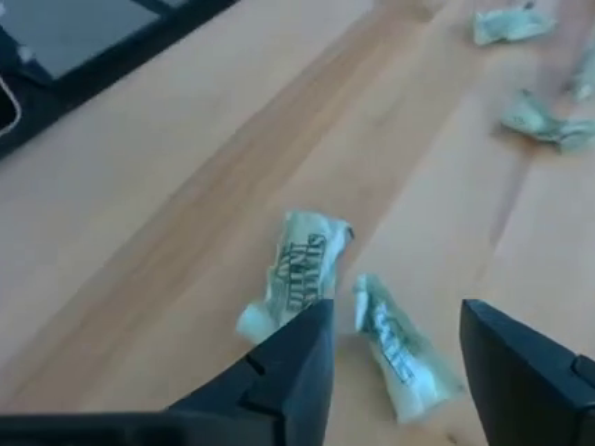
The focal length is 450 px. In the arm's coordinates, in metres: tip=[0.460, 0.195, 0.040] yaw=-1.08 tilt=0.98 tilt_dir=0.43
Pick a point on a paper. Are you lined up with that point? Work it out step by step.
Paper: pixel (317, 234)
Going straight down, the gripper lands at: (389, 377)
Gap right in the picture ≈ -0.025 m
Gap up in the picture ≈ 0.050 m
Picture right, in the arm's axes = (cos(yaw), sin(yaw)) = (cos(-1.08), sin(-1.08)) = (0.471, -0.882)
Picture up, in the arm's axes = (-sin(yaw), cos(yaw)) = (0.882, 0.471)
Move = gap right × picture right + gap up × picture up = -0.025 × (0.471, -0.882) + 0.050 × (0.882, 0.471) = (0.032, 0.046) m
New position = tip + move = (0.460, 0.195) + (0.032, 0.046) = (0.492, 0.241) m
Length of the move = √(0.032² + 0.046²) = 0.056 m
Lined up (within 0.02 m)? 0.056 ≥ 0.02, so no
